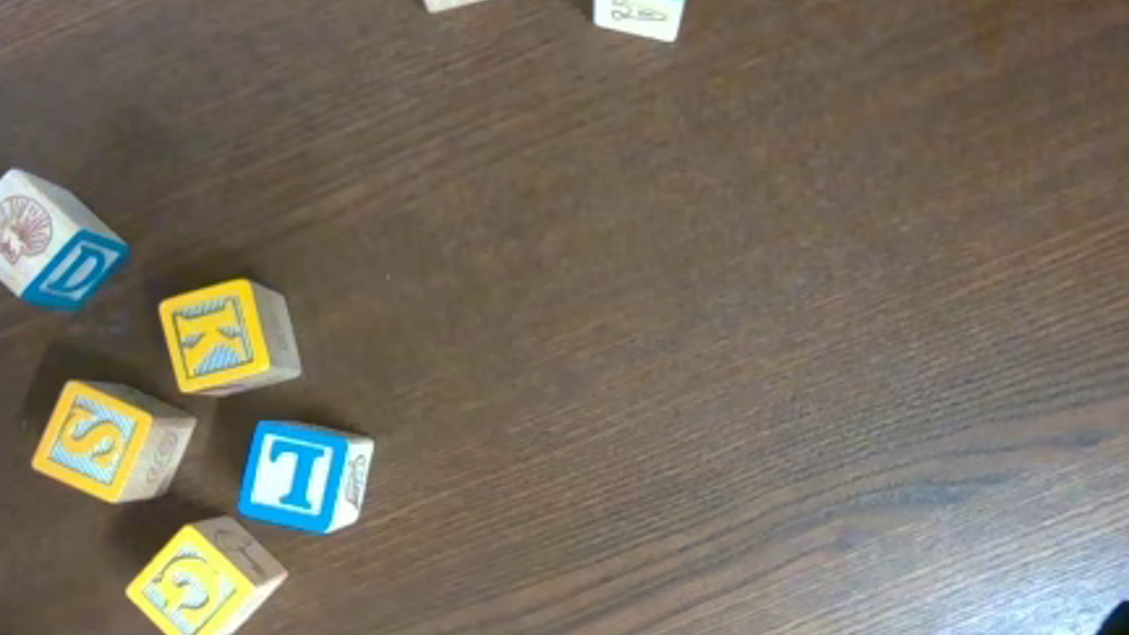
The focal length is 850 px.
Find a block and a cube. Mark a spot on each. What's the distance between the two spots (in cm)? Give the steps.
Block: pixel (48, 246), depth: about 26.8 cm
Cube: pixel (116, 437), depth: about 26.5 cm
Difference in the image plane: about 6.5 cm
Depth difference = 26.8 - 26.5 = 0.3 cm
Distance = sqrt(difference in the image plane^2 + depth difference^2) = sqrt(6.5^2 + 0.3^2) = 6.5 cm
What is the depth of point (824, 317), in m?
0.297
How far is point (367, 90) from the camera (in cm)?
30.2
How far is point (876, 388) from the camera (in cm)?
29.5
